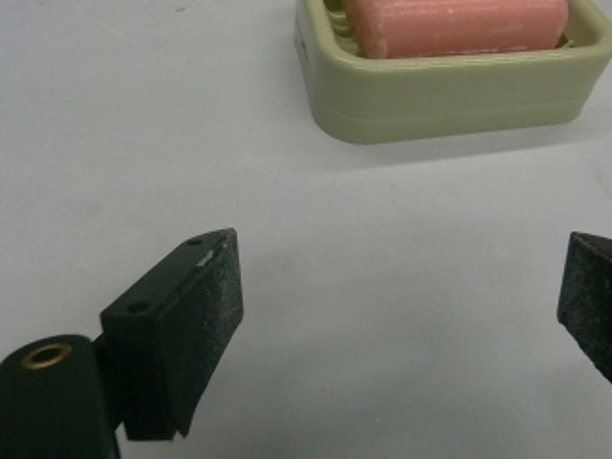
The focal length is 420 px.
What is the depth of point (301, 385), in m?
0.115
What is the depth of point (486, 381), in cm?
12.0
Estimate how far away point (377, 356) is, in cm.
12.1
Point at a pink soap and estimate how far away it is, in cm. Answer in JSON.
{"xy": [402, 27], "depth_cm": 14.1}
